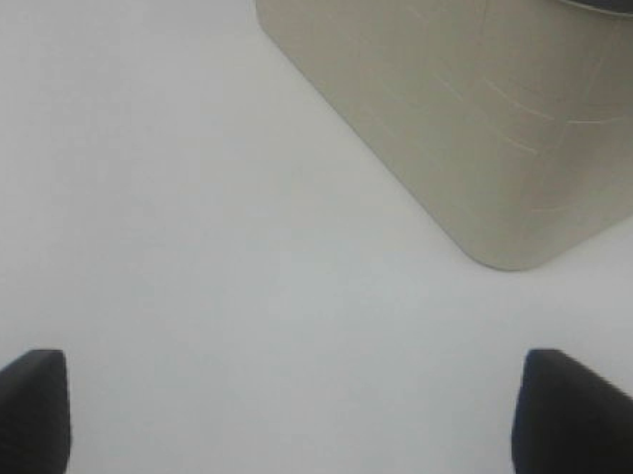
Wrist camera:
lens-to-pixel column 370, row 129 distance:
47.5 centimetres
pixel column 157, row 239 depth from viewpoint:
44.6 centimetres
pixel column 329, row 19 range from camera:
45.0 centimetres
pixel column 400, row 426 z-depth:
37.4 centimetres
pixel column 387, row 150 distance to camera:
46.5 centimetres
